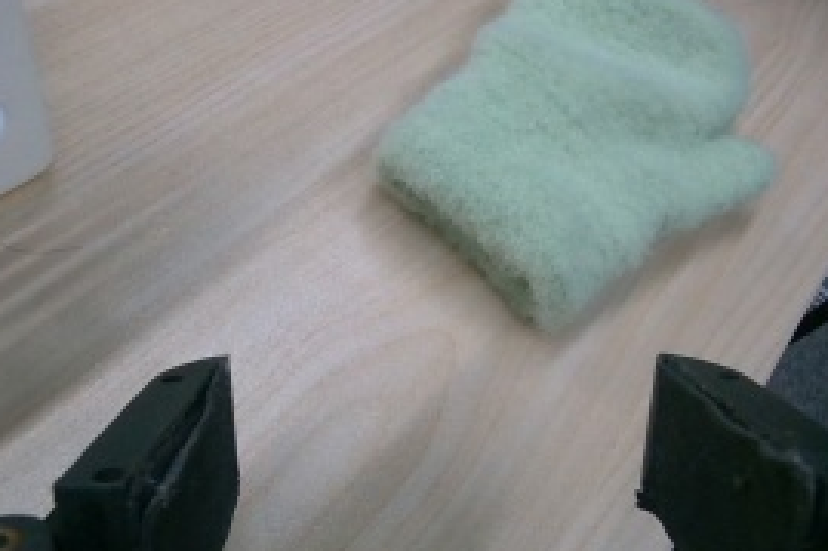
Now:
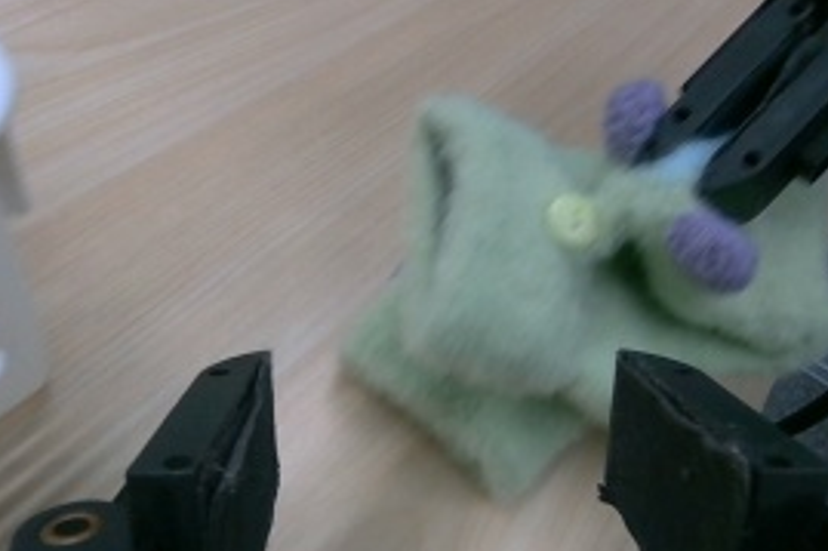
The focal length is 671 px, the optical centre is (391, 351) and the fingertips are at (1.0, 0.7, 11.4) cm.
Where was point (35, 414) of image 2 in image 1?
[37, 199]
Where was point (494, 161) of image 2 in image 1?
out of view
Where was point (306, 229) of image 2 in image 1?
[342, 42]
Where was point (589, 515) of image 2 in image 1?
[639, 355]
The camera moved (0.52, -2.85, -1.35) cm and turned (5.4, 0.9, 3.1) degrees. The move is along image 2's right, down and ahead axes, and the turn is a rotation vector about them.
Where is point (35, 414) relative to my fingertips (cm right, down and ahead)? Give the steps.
Match in image 1: (37, 199)
Lens distortion: small
Without the rotation = (37, 199) rotated by (-5.4, -0.9, -3.1) degrees = (23, 283)
Parallax in y = 283 - 414 = -131 px
Pixels from centre = 283 - 351 = -68 px
Depth = (focal length * move down - pixels from centre * move ahead) / parallax = (671 * (-2.85) - (-68) * (-1.35)) / (-131) = (-1912.35 - 91.8) / (-131) = -2004.15 / (-131) = 15.3 cm
Right of the camera = (x - centre x) * depth / focal length = (35 - 391) * 15.3 / 671 = -8.1 cm
Down from the camera = (y - centre y) * depth / focal length = (414 - 351) * 15.3 / 671 = 1.4 cm
From the fingertips = (right, down, depth) - fingertips = (-8.1, 1.4, 15.3) - (1.0, 0.7, 11.4) = (-9.1, 0.7, 3.9) cm
Between the fingers? no
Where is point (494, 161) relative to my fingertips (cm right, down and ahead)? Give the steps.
Match in image 1: out of view, so can't triangulate
Estimated depth ~ 13.0 cm
Right of the camera = (x - centre x) * depth / focal length = (494 - 391) * 13.0 / 671 = 2.0 cm
Down from the camera = (y - centre y) * depth / focal length = (161 - 351) * 13.0 / 671 = -3.7 cm
From the fingertips = (right, down, depth) - fingertips = (2.0, -3.7, 13.0) - (1.0, 0.7, 11.4) = (1.0, -4.4, 1.6) cm
Between the fingers? no
